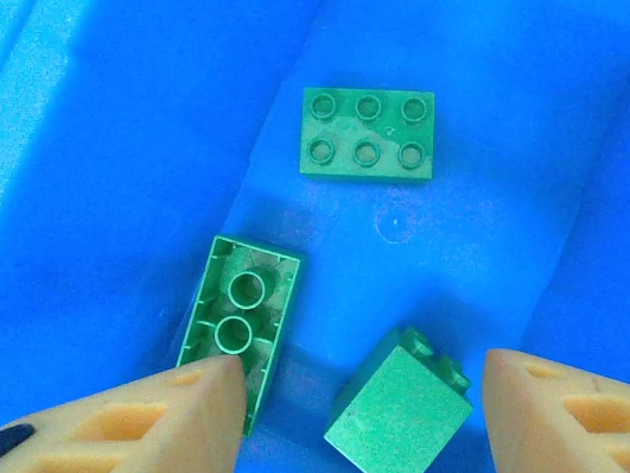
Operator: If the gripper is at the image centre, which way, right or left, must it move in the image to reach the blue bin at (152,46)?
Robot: Left
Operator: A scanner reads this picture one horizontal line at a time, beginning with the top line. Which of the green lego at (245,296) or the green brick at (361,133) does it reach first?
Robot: The green brick
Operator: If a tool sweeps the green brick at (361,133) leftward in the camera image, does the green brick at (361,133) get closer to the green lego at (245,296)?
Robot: Yes
